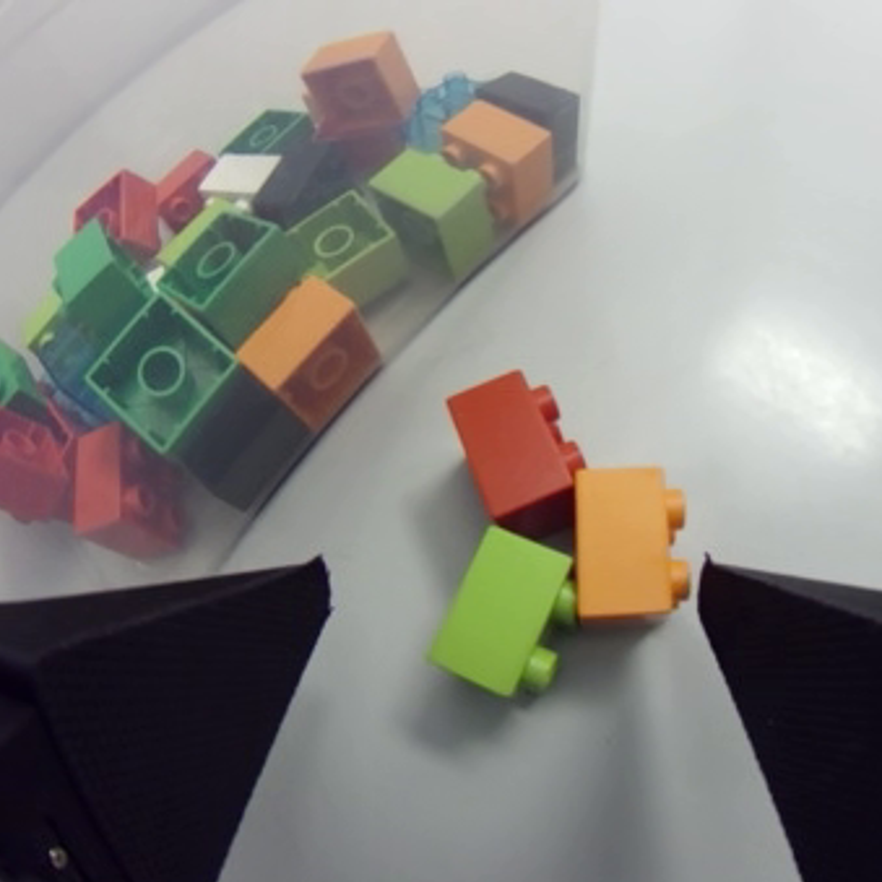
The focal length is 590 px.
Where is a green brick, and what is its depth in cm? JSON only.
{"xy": [516, 597], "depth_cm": 11.5}
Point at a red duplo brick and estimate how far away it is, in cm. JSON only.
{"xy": [521, 456], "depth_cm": 12.7}
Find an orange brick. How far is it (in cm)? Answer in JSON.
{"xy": [308, 352], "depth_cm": 14.0}
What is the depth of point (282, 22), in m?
0.075
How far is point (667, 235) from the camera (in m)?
0.186
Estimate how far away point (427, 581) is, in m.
0.149
